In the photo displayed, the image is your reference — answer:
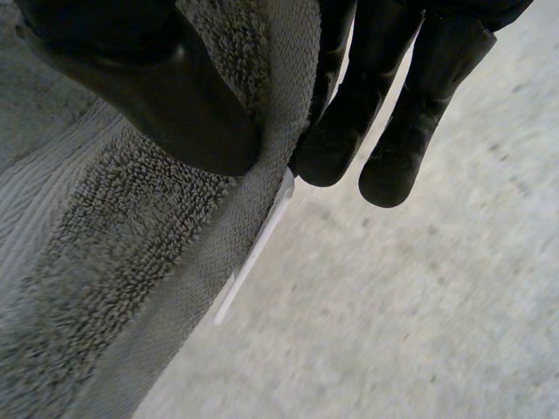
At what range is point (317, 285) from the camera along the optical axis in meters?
0.55

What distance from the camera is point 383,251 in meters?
0.54

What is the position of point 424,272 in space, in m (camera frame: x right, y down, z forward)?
(0.230, 0.103, 0.531)

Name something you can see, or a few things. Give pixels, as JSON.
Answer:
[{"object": "white label", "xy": [258, 249]}]

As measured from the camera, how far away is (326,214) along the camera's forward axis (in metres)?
0.55

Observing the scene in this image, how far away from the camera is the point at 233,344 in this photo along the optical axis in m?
0.55

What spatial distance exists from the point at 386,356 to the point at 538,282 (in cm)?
25.4

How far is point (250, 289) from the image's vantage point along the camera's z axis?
557 millimetres

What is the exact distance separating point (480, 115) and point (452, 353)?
370 mm

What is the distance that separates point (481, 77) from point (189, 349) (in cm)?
64.2

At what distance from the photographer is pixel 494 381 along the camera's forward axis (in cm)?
50.9

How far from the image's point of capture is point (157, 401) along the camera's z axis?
19.55 inches

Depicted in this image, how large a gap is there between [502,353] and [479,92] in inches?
15.89

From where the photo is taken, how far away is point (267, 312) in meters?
0.55

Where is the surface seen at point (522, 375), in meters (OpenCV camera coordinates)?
(0.365, 0.251, 0.506)
